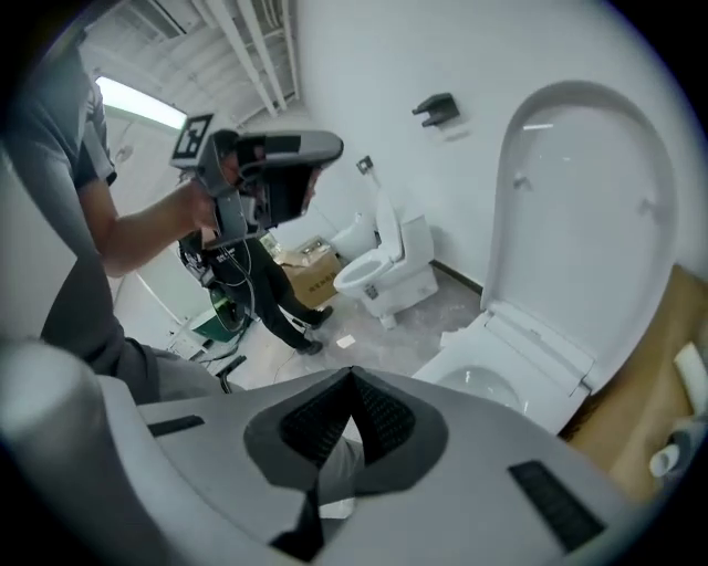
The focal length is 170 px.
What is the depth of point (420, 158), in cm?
77.7
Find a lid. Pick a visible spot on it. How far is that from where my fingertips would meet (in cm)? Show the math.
Where the fingertips would meet: pixel (342, 364), depth: about 10.7 cm
Lid: pixel (387, 222), depth: about 100.8 cm
Ahead = object depth - fingertip depth = 100.8 - 10.7 = 90.1 cm
Right of the fingertips: about 22.8 cm
Down from the fingertips: about -45.3 cm
Distance = sqrt(ahead^2 + right^2 + down^2) = sqrt(90.1^2 + 22.8^2 + (-45.3)^2) = 103.4 cm
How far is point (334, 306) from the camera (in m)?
1.723
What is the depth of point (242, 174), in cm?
12.9
